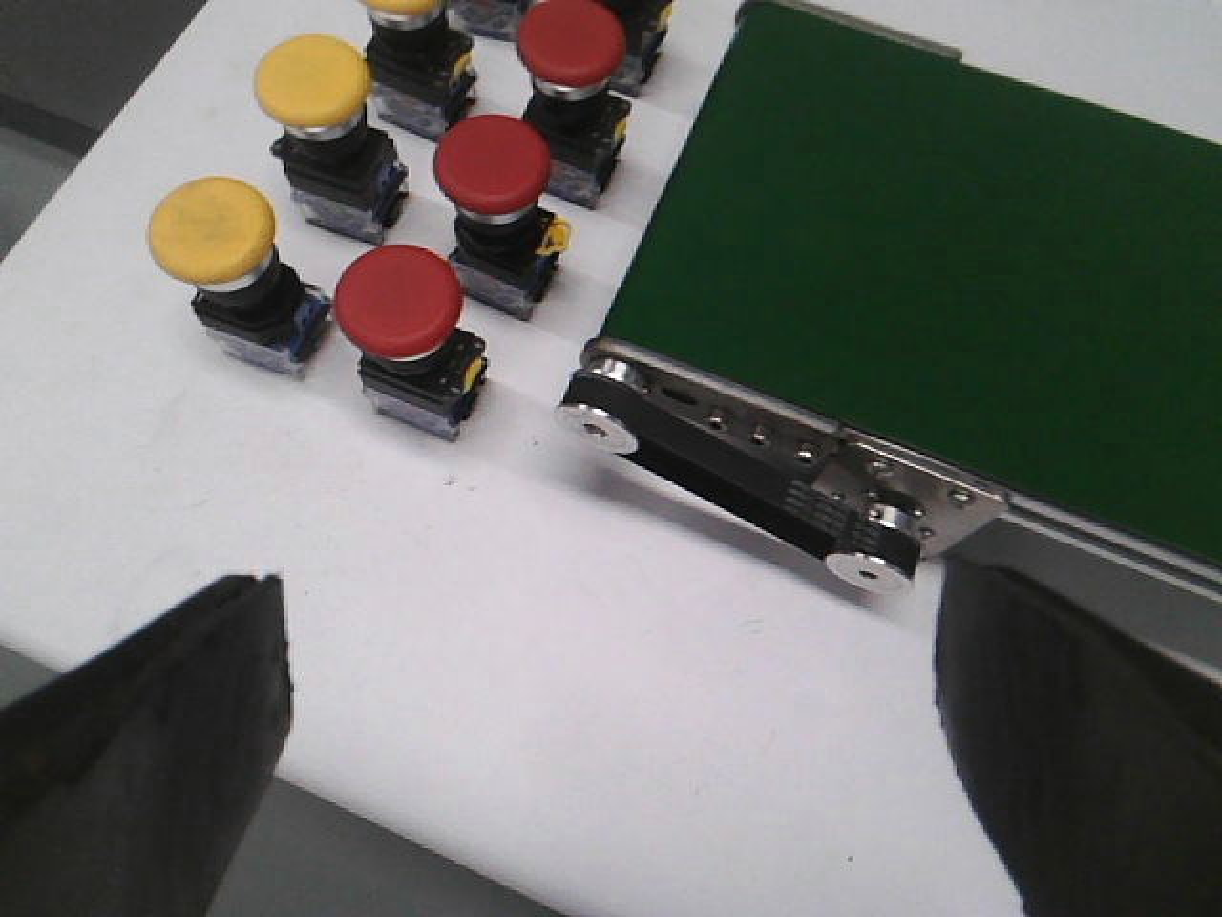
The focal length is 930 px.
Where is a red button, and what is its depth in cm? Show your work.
Pixel: (401, 291)
Edges: (335, 301), (461, 301)
Span in pixels = 461 − 335 = 126 px
True span ≈ 3.7 cm
Distance = focal length × true span ÷ span in pixels = 930 × 3.7 ÷ 126 = 27.3 cm
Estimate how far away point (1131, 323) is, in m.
0.290
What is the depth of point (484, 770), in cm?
29.9
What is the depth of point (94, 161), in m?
0.385
